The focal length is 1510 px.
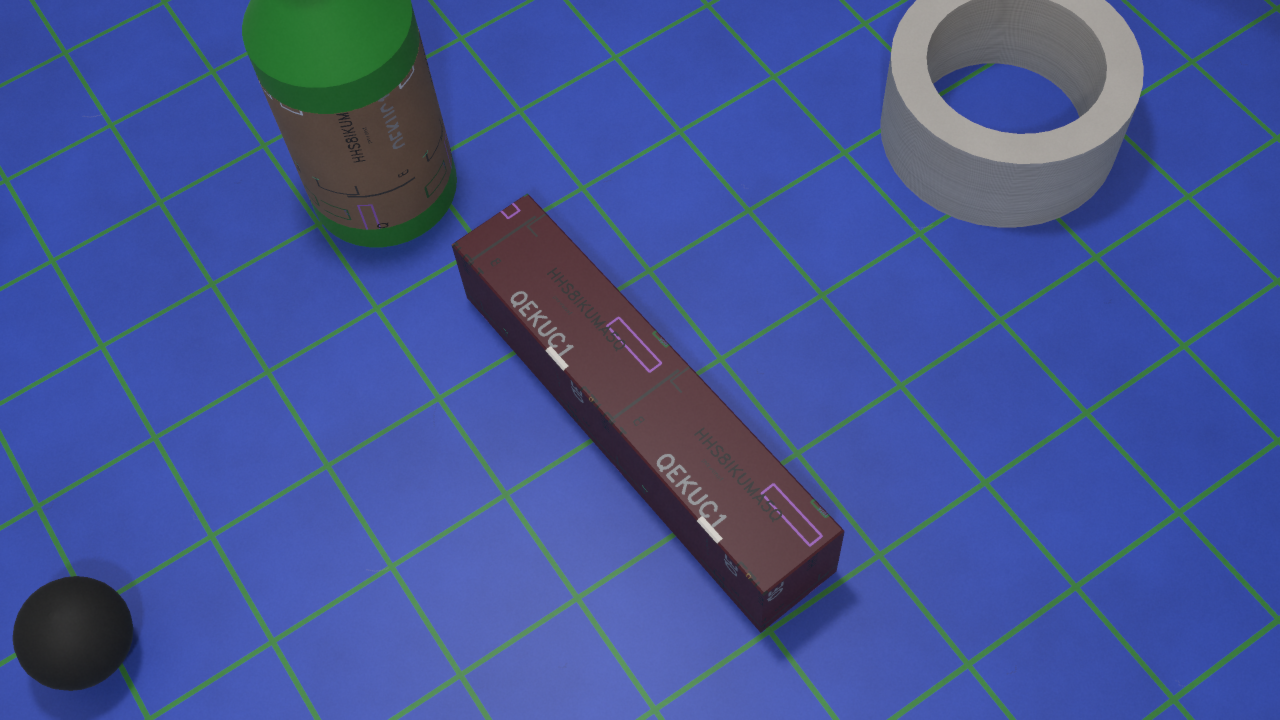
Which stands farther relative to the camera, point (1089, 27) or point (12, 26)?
point (12, 26)

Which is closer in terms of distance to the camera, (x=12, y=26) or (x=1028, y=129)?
(x=1028, y=129)

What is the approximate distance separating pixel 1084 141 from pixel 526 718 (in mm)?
325

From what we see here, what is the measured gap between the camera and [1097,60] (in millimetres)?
654

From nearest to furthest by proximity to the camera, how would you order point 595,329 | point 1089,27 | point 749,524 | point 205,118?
point 749,524 < point 595,329 < point 1089,27 < point 205,118

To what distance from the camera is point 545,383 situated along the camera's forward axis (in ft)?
2.065

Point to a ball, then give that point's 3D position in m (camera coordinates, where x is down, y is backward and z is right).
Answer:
(72, 633), at (0.100, -0.551, -0.208)

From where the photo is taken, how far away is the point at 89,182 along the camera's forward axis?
2.283 feet

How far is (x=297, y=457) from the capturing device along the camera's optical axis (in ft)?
2.051

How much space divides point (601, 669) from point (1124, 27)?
352 mm

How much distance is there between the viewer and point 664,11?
0.728m

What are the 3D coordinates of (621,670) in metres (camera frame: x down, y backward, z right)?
(0.119, -0.577, -0.007)

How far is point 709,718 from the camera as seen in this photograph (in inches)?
22.30

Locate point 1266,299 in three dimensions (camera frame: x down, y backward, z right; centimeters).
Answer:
(-2.6, -63.9, 26.6)

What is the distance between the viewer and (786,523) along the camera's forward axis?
55.4cm

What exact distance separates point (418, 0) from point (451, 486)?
0.261 m

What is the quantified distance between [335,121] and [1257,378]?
0.389m

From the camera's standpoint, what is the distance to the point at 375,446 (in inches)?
24.64
